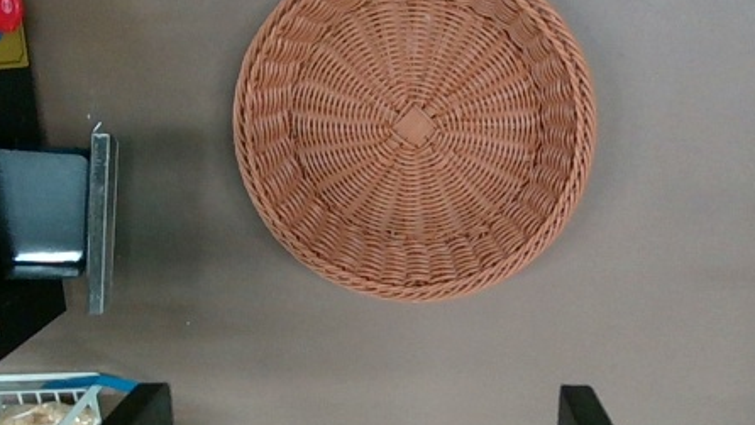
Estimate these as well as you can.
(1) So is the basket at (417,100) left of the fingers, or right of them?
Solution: right
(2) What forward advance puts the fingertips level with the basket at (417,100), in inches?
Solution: 16.3
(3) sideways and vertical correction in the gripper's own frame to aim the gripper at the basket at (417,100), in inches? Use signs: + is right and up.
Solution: 0.5, 2.2
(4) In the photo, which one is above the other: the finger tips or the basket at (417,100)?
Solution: the basket at (417,100)
